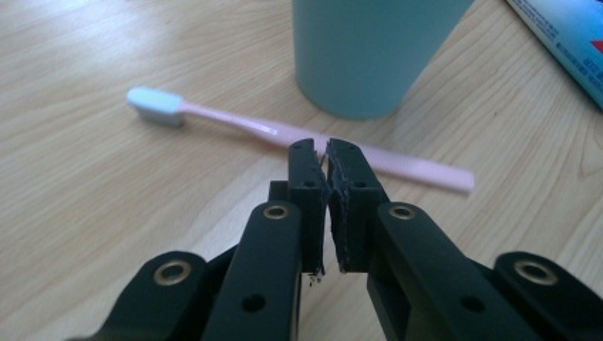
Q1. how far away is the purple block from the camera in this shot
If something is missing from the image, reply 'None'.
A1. None

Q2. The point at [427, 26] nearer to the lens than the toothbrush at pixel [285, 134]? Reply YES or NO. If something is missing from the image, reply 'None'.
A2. YES

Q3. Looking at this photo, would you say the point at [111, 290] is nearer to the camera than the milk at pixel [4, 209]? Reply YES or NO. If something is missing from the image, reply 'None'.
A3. None

